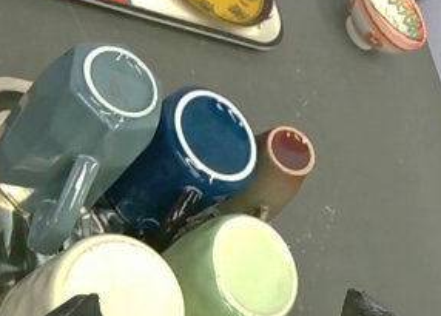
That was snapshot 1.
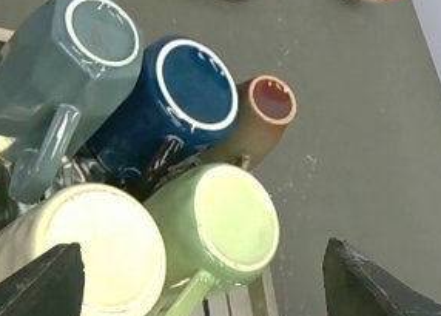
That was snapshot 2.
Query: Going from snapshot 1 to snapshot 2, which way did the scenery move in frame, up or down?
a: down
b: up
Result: b
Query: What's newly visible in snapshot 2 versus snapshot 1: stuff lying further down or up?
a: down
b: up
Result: a
